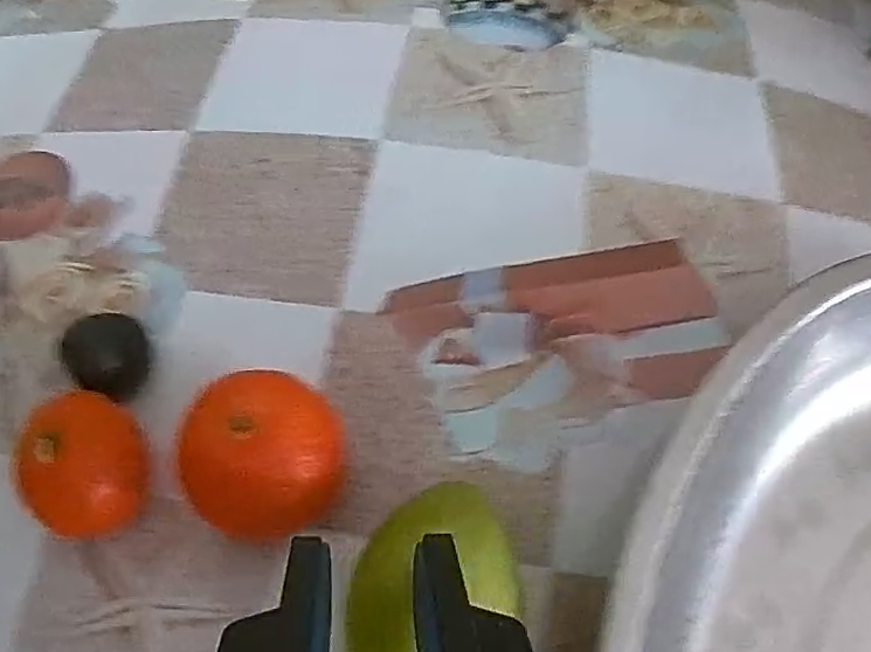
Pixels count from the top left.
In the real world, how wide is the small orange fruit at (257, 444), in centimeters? My estimate is 3.8 centimeters.
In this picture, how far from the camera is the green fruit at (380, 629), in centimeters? 13.5 centimeters from the camera.
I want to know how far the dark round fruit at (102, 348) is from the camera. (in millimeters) Roughly 184 millimeters.
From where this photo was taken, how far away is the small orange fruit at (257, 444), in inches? 6.0 inches, roughly.
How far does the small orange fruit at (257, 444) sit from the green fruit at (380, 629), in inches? Roughly 1.9 inches in a straight line.
